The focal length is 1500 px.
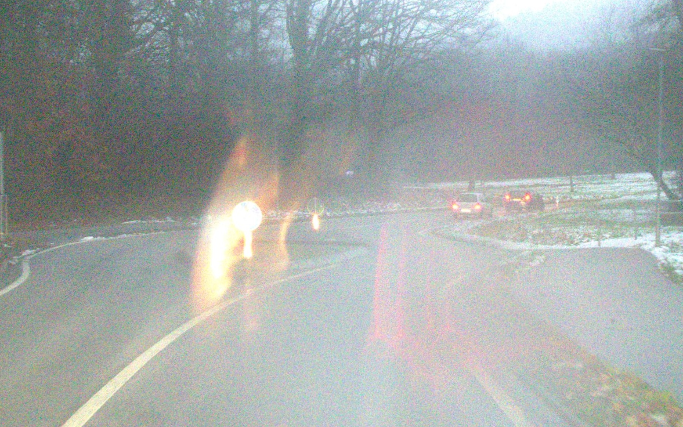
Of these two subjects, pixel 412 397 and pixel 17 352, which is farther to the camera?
pixel 17 352

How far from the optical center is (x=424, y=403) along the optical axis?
1093cm

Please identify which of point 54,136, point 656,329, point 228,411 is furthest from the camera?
point 54,136

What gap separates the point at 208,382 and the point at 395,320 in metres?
6.49

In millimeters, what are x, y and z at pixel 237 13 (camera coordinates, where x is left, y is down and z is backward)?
(2722, -5224, -39537)

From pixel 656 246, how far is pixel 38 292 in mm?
20149

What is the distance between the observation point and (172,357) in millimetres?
14134

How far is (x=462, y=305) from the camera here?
20.4 m

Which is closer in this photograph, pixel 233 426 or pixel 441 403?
pixel 233 426

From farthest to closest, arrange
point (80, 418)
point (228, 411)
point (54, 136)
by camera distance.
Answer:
point (54, 136)
point (228, 411)
point (80, 418)

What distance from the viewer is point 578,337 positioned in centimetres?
1406

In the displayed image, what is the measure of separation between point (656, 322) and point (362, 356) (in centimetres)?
390

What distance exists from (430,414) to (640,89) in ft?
211

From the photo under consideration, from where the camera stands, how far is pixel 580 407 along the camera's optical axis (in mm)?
10466

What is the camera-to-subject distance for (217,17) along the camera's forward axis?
131 feet

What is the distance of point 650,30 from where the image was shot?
237ft

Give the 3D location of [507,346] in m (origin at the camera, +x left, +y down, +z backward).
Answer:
(-1.64, 1.30, -14.85)

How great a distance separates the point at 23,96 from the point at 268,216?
81.0 ft

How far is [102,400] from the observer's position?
10.9 m

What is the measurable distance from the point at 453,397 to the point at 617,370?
1248mm

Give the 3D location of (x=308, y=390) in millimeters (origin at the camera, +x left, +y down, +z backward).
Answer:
(259, 1362, -11656)

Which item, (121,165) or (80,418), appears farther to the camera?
(121,165)

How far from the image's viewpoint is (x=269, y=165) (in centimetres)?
3005
